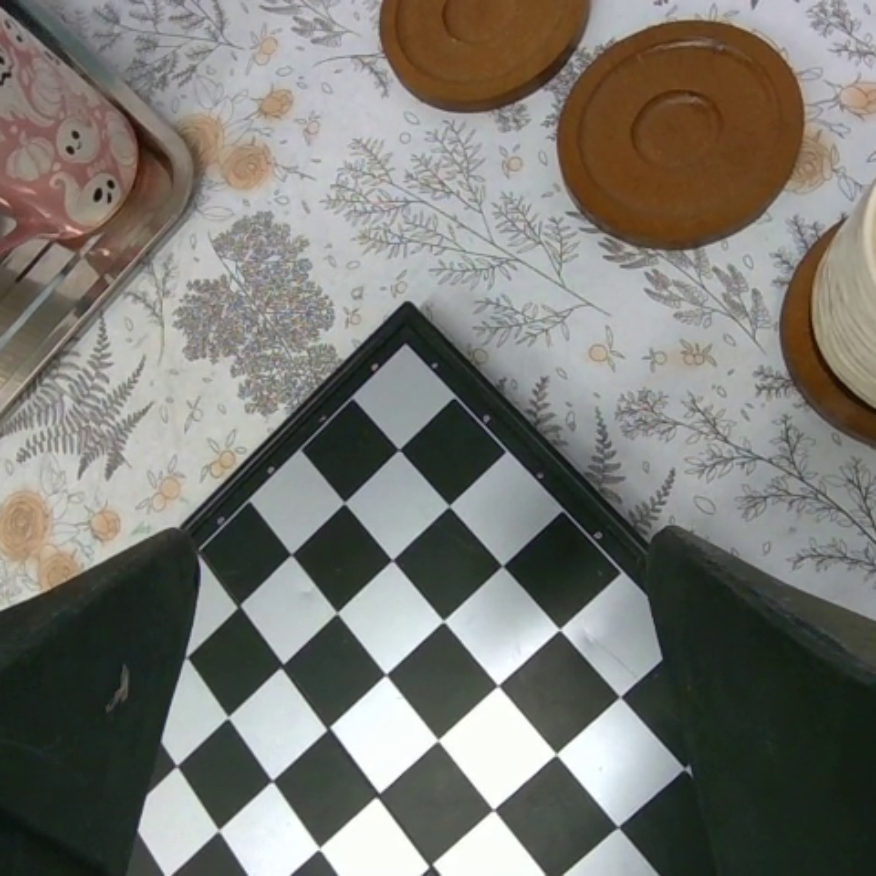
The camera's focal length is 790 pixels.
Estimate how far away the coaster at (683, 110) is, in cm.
34.8
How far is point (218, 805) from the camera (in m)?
0.361
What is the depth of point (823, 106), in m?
0.354
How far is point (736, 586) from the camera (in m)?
0.108
